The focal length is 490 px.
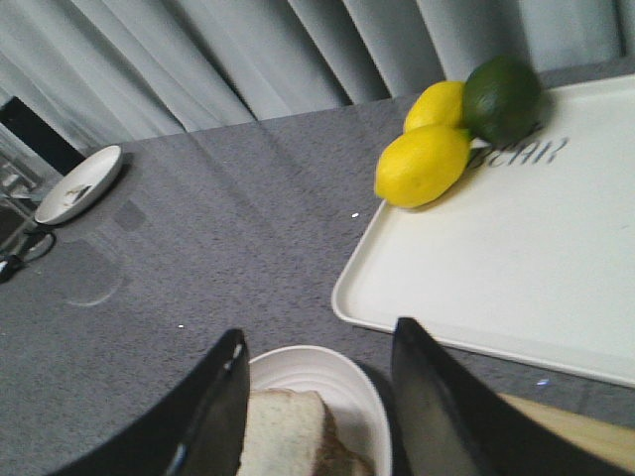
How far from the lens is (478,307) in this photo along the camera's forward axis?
0.34 m

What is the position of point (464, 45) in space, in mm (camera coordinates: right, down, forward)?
(161, -194, 525)

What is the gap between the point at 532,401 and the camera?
0.935ft

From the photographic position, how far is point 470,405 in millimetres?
77

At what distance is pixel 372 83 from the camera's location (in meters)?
0.66

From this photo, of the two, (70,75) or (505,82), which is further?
(70,75)

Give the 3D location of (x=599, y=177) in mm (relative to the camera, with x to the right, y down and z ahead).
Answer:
(213, -37, 368)

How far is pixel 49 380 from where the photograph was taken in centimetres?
59.6

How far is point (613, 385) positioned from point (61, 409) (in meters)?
0.53

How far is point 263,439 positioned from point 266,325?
152mm

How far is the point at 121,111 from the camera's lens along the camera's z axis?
3.417 feet

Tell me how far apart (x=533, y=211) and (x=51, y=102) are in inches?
45.62

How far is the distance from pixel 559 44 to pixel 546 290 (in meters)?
0.27

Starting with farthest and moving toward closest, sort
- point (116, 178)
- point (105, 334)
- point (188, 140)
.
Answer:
point (116, 178), point (188, 140), point (105, 334)

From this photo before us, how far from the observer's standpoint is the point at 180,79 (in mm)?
817

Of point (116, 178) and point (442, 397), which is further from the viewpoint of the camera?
point (116, 178)

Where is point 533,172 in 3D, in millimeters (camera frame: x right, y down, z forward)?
(180, -45, 405)

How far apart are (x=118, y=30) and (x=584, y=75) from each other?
0.69 meters

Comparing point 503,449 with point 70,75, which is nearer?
point 503,449

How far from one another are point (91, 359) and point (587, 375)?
516mm

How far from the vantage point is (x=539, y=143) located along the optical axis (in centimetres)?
42.2

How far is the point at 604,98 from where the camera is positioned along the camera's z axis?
1.364ft

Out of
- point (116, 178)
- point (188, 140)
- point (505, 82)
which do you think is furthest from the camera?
point (116, 178)
